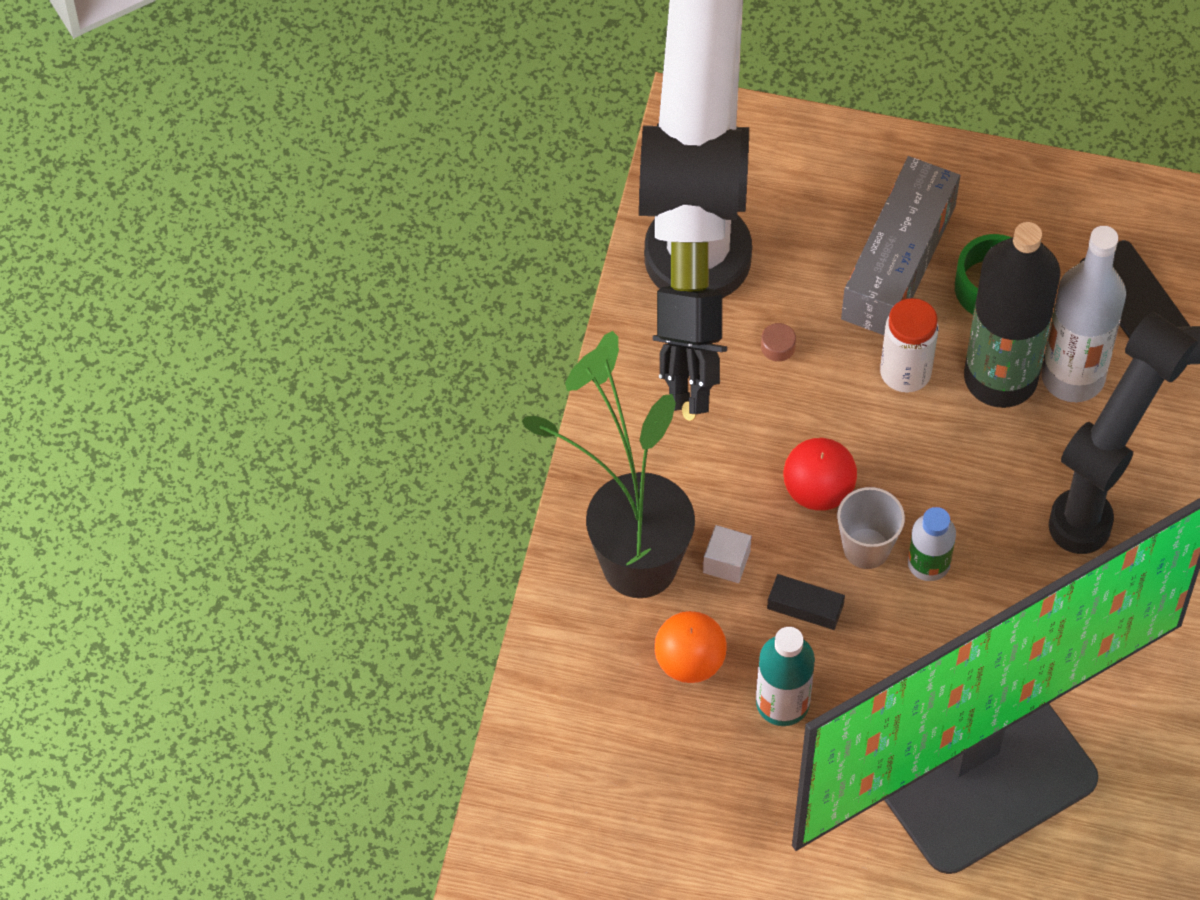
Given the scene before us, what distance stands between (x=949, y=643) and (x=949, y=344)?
727 millimetres

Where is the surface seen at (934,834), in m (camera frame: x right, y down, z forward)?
(0.366, 0.420, 3.923)

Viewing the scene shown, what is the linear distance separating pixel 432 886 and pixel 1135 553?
1320 millimetres

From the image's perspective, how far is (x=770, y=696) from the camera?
3940 mm

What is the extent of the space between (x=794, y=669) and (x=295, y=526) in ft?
3.897

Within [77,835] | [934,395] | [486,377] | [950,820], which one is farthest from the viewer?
[486,377]

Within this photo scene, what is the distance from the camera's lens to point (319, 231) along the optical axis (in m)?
5.120

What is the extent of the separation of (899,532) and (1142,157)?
1337 mm

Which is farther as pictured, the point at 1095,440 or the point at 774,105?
the point at 774,105

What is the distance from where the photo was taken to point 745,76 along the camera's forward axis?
206.57 inches

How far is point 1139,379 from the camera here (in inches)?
153.70

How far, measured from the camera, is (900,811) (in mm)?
3936

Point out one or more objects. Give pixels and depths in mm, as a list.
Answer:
- block [727, 554]: 4053 mm
- bottle [932, 545]: 4015 mm

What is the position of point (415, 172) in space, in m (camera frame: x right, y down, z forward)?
(-0.266, -0.400, 5.168)

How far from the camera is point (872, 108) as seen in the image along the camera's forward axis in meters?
5.219

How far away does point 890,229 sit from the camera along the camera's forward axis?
4227 mm

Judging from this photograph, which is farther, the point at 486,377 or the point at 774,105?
the point at 486,377

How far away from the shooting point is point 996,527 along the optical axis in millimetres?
4117
